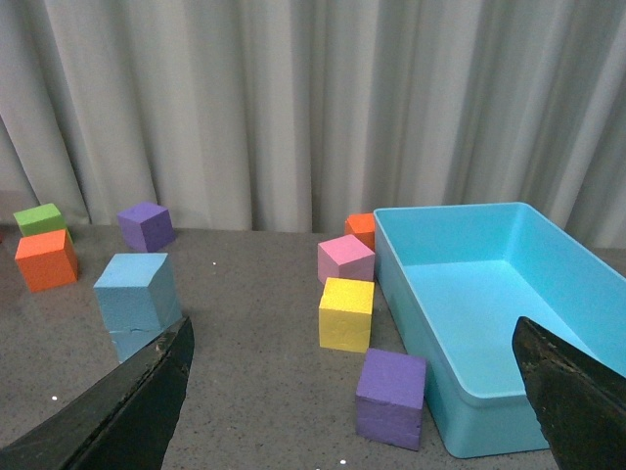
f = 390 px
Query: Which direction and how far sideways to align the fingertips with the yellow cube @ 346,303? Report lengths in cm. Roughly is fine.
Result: right by 3 cm
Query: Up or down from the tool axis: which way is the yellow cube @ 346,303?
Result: down
